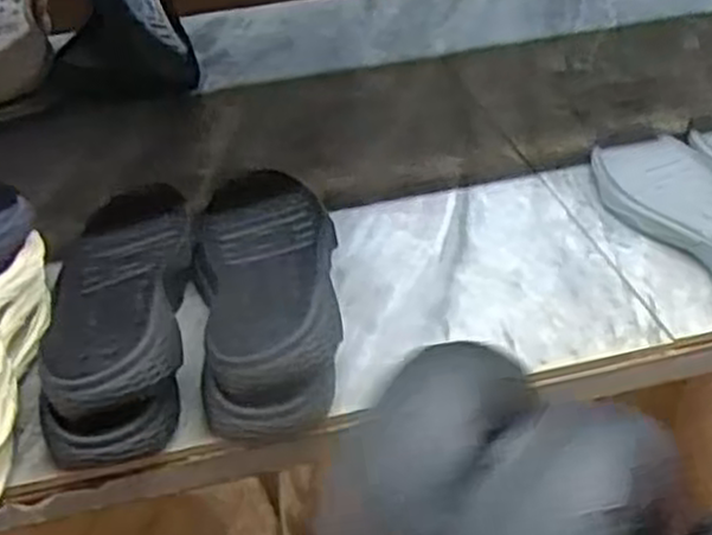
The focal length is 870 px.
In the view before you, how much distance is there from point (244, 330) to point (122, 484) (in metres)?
0.132

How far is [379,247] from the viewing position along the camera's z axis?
2.447 feet

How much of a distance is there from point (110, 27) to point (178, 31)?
0.308ft

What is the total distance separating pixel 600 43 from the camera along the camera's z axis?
1.026m

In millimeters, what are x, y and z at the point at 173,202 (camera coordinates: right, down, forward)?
(-157, -56, 743)

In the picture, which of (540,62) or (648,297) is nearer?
(648,297)

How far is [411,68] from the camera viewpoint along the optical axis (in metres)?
1.013

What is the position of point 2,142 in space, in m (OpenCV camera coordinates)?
(-0.383, -0.135, 0.931)

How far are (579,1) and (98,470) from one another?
91.1cm

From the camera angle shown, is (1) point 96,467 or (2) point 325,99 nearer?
(1) point 96,467

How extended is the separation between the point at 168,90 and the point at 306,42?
0.211 metres

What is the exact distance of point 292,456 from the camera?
59.3cm

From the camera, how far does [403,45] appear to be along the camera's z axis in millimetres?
1081

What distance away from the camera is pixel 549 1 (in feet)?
3.857

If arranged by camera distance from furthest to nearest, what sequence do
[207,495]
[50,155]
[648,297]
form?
[207,495] → [50,155] → [648,297]

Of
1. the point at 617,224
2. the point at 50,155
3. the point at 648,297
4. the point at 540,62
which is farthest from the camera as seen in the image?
the point at 540,62

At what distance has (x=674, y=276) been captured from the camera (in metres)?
0.678

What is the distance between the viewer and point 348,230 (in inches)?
29.99

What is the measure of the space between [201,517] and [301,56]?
66.2 cm

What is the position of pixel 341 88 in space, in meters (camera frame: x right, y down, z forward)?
(-0.017, -0.207, 1.000)

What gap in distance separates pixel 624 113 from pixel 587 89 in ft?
0.173

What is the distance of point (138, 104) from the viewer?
0.974 meters

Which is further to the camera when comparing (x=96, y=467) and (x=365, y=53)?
(x=365, y=53)
